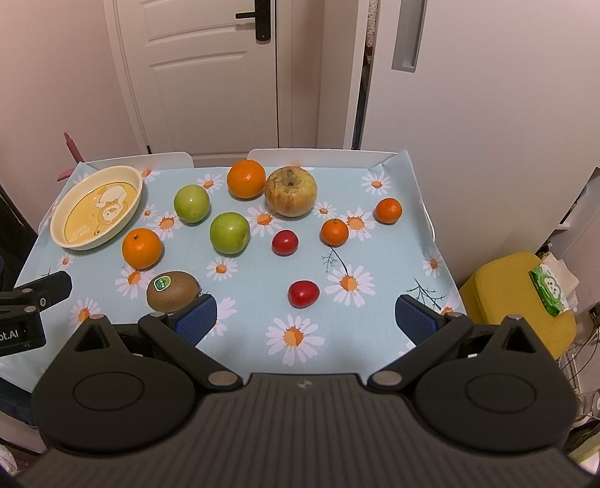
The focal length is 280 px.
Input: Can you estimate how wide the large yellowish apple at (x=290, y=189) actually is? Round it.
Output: 7 centimeters.
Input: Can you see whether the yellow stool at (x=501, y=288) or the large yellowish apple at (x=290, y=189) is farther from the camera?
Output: The yellow stool.
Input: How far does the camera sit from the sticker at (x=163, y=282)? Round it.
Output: 29 centimeters.
